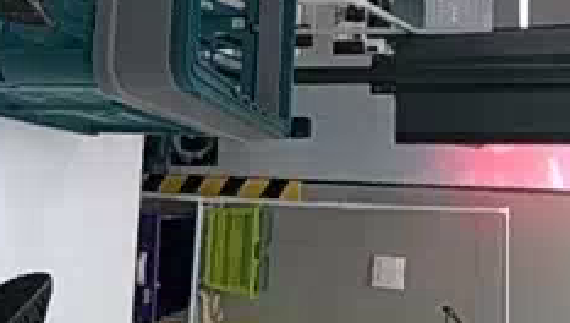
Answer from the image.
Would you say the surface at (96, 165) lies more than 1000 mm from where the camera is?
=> no
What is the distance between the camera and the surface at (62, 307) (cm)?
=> approx. 58.8 cm
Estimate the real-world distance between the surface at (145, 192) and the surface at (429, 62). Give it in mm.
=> approx. 1422 mm
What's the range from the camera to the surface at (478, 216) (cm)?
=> approx. 215.1 cm
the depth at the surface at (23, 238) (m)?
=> approx. 0.515 m
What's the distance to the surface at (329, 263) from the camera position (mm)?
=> approx. 2259 mm
